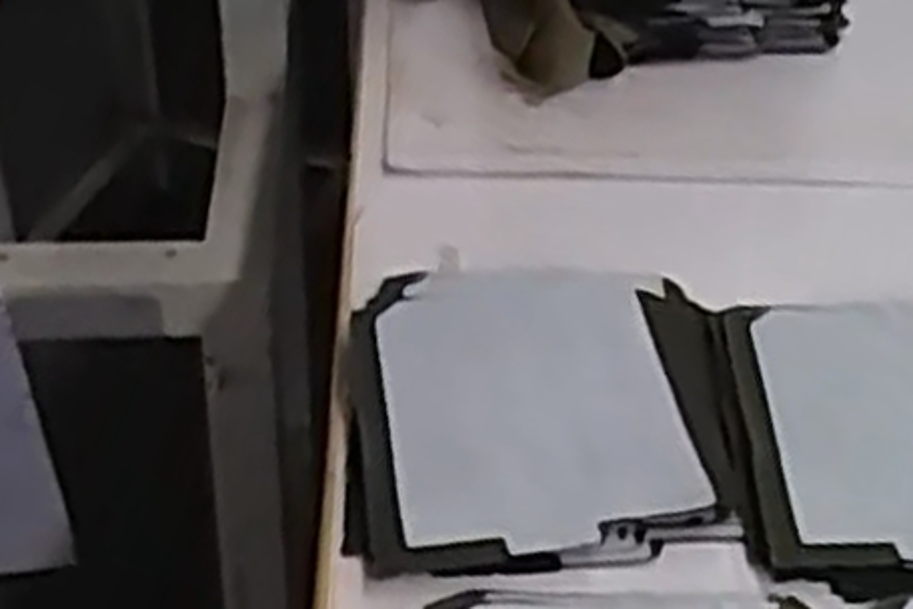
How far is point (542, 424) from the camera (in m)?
0.55
